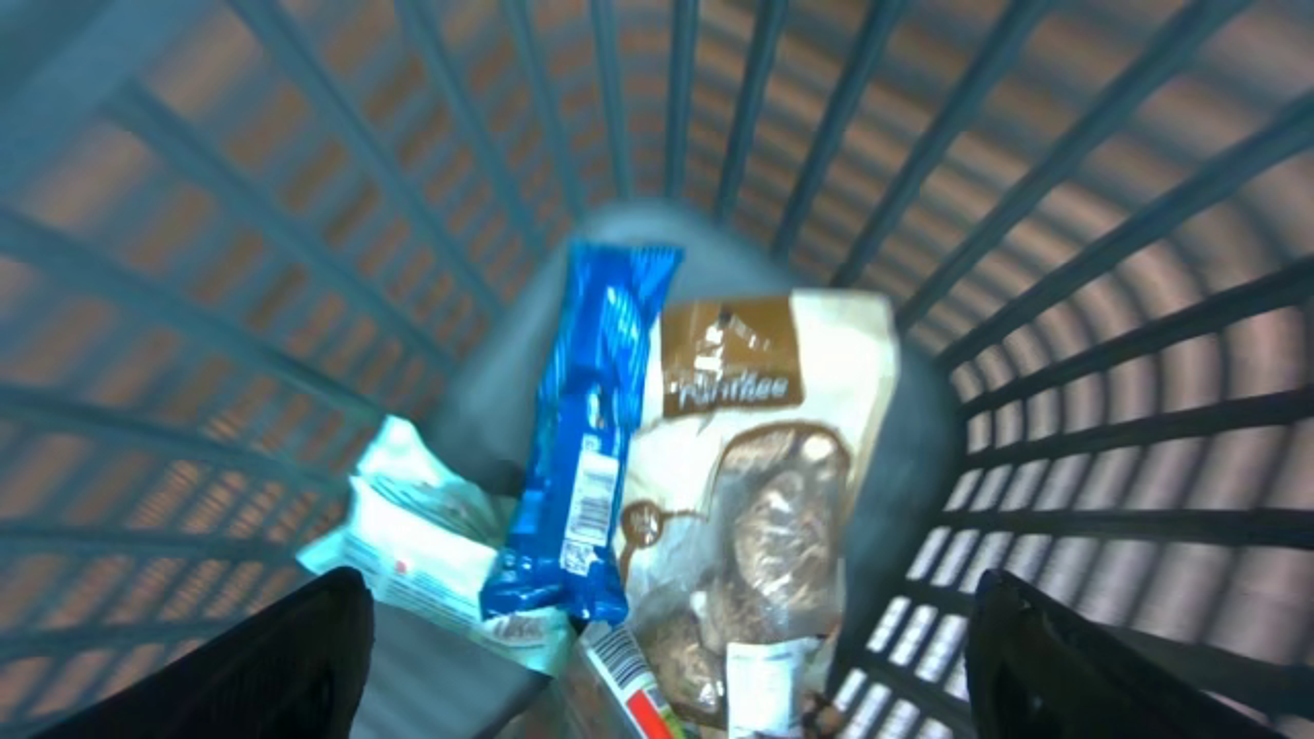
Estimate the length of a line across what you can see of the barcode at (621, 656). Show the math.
Actual size ≈ 2.2 cm
Endpoints: (607, 634), (636, 678)
Size in the image = √((636 − 607)² + (678 − 634)²) = 53 px
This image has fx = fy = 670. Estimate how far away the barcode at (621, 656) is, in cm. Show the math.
Depth = focal length × actual size ÷ size in the image = 670 × 2.2 ÷ 53 = 27.8 cm
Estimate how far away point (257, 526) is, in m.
0.27
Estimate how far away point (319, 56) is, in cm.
17.4
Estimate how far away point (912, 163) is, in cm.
23.9
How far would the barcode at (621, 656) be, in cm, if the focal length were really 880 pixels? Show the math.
Depth = focal length × actual size ÷ size in the image = 880 × 2.2 ÷ 53 = 36.5 cm
